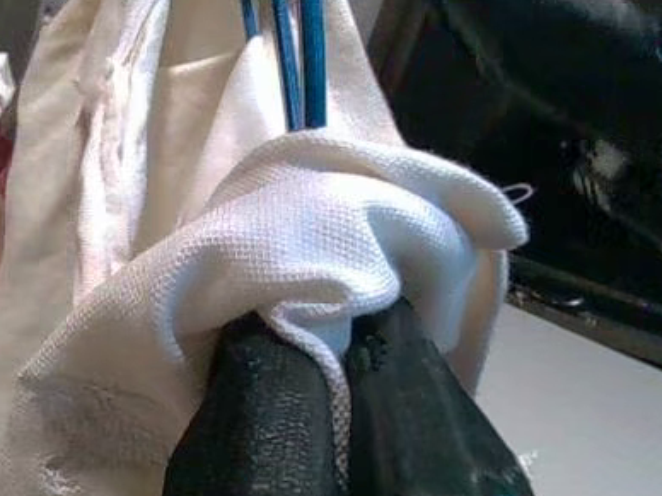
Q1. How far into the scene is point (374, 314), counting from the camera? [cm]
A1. Its depth is about 7.3 centimetres.

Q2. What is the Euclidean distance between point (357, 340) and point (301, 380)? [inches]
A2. ~0.4 inches

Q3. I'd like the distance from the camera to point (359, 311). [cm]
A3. 7.1 centimetres or so.

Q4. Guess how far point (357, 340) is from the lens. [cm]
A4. Looks like 7.1 centimetres.

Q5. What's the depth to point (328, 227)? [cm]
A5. Roughly 7.2 centimetres from the viewpoint.

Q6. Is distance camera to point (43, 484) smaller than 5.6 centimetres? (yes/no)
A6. No

